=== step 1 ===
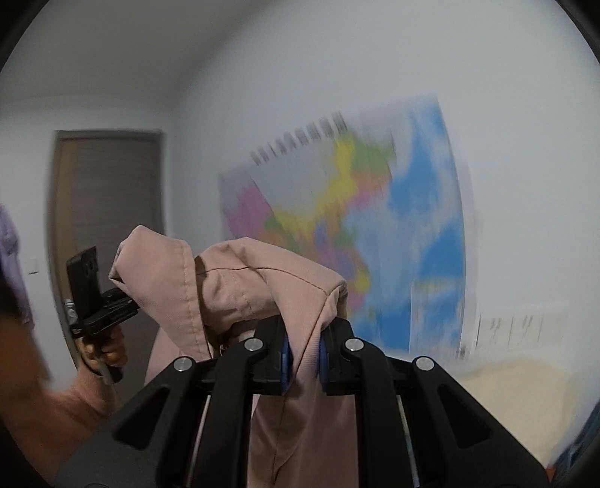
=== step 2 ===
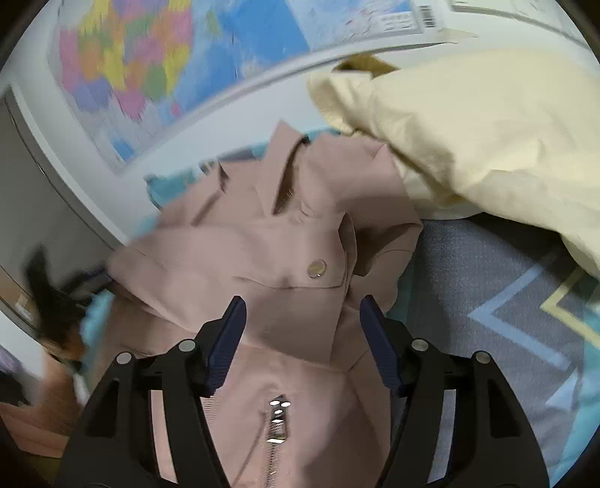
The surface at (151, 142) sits 44 cm from the camera.
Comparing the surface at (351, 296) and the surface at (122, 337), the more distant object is the surface at (122, 337).
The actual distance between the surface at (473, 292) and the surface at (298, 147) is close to 24 cm.
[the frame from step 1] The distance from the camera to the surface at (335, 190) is 62 cm.
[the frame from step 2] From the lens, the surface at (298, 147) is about 27 cm away.
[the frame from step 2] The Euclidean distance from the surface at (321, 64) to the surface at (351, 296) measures 29 cm.
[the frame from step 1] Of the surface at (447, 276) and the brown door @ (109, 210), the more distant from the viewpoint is the brown door @ (109, 210).
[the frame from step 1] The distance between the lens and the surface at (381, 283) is 56 cm.
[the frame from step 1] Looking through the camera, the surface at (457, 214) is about 41 cm away.
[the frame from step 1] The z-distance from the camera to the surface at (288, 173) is 73 cm.
